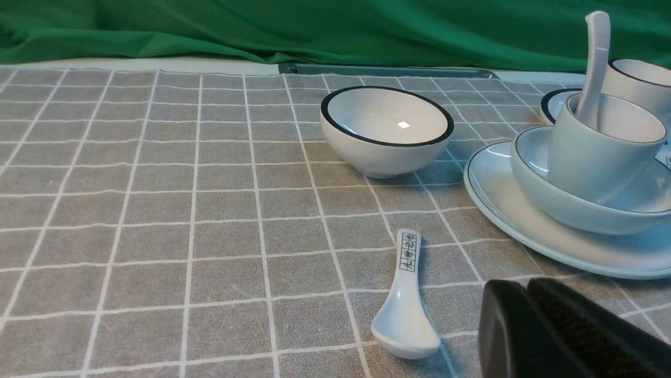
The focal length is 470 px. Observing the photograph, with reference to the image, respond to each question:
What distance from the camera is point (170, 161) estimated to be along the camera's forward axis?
1.289ft

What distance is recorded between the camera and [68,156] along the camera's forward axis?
0.384 metres

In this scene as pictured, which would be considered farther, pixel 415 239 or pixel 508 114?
pixel 508 114

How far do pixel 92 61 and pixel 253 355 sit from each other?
0.436 m

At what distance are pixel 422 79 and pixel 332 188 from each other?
283 mm

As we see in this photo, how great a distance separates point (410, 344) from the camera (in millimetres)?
250

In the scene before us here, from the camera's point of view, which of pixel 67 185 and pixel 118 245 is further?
pixel 67 185

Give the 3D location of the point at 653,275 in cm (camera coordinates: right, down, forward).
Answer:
(20.9, 5.3, 31.4)

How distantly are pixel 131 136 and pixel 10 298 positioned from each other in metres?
0.189

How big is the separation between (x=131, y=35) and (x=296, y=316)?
42.3cm

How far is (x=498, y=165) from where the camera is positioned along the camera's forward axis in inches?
16.63

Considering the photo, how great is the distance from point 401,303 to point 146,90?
0.361 meters

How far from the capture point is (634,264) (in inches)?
13.21

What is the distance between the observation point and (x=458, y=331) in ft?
0.918

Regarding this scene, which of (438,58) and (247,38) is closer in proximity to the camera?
(247,38)

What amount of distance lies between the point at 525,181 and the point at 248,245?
8.18 inches

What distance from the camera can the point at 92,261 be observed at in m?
0.294

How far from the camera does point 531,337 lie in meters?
0.091

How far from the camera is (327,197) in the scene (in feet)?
1.234

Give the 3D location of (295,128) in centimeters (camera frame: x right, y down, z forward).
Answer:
(-4.1, -6.5, 46.6)

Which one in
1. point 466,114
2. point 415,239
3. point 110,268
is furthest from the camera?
point 466,114

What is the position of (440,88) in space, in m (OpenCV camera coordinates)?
(0.128, -0.131, 0.585)

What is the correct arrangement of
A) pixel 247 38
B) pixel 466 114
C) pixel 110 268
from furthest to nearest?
pixel 247 38 → pixel 466 114 → pixel 110 268
